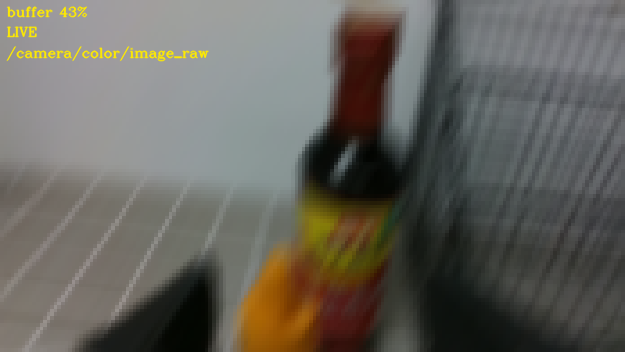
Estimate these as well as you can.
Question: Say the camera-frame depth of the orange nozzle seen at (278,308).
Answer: About 16.9 centimetres.

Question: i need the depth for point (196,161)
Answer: About 48.8 centimetres.

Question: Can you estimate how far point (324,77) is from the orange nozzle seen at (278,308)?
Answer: About 28.3 centimetres.

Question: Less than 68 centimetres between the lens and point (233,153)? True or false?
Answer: True.

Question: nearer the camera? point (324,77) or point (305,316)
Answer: Point (305,316).

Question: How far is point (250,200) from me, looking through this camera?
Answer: About 51.2 centimetres.

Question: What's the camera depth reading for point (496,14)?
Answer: About 36.4 centimetres.

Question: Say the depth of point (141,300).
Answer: About 37.8 centimetres.

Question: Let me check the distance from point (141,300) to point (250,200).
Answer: About 17.2 centimetres.

